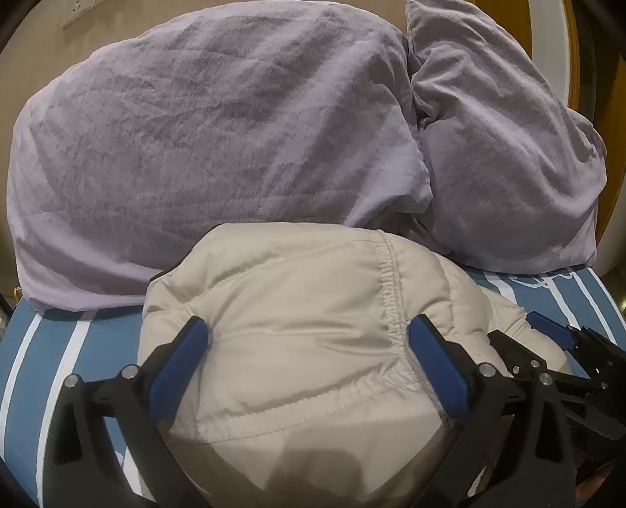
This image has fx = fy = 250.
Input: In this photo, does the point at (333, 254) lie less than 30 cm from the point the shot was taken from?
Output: Yep.
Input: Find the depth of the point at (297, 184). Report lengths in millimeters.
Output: 196 mm.
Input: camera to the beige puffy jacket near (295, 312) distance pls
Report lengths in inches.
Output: 4.3 in.
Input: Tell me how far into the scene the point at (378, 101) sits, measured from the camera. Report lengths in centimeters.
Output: 19.7 cm.
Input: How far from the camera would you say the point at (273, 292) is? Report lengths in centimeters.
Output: 11.5 cm.
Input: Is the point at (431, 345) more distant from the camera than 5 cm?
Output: Yep.
